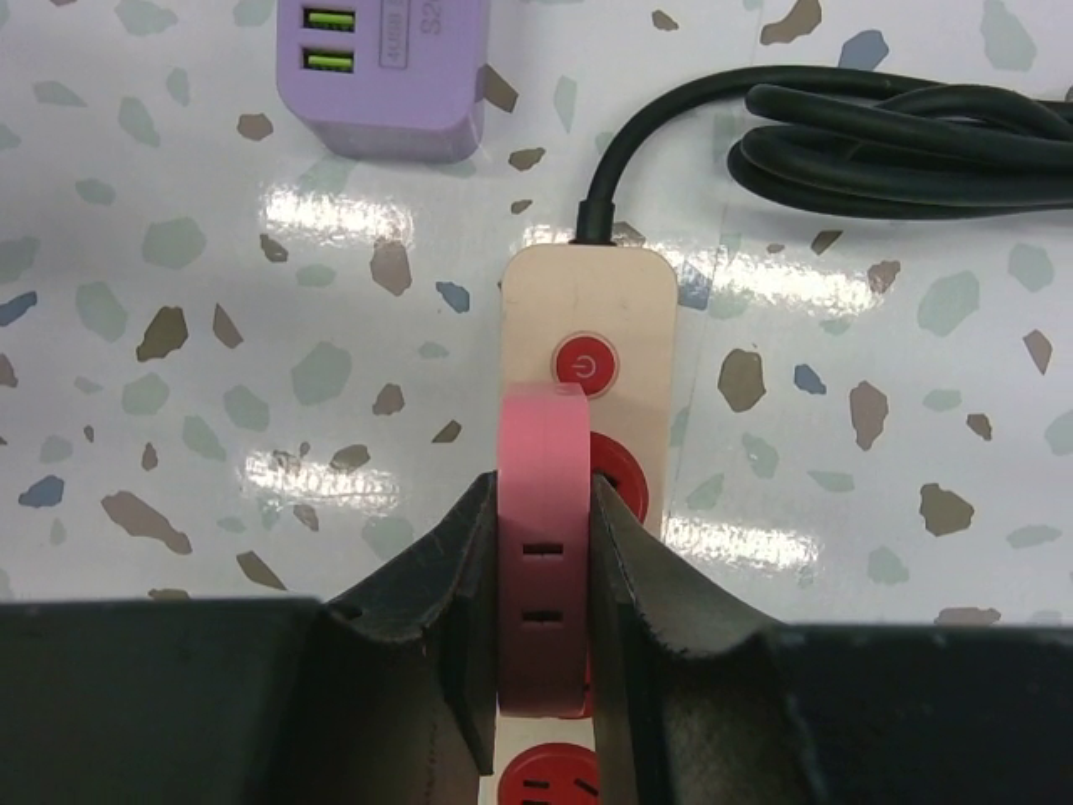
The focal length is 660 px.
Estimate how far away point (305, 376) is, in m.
0.202
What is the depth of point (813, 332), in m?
0.199
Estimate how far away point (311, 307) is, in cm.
19.9
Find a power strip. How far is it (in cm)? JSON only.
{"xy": [589, 311], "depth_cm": 17.0}
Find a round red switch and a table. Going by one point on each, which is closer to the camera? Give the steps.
Round red switch: pixel (589, 363), depth ≈ 17.0 cm
Table: pixel (168, 336), depth ≈ 20.0 cm
Depths: 17.0 < 20.0
Answer: round red switch
